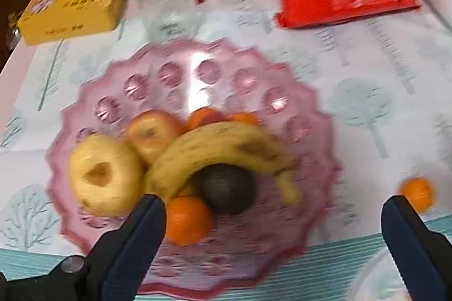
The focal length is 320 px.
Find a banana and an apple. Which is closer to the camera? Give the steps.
Banana: pixel (246, 146), depth: about 26.4 cm
Apple: pixel (106, 169), depth: about 23.9 cm
Compare the depths: 23.9 < 26.4
Answer: apple
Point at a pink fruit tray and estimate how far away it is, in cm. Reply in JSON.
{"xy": [180, 77], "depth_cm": 36.5}
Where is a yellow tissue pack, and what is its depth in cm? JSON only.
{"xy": [83, 8], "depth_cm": 42.8}
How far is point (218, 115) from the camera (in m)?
0.324
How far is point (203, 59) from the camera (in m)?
0.366
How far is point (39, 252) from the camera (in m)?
0.256
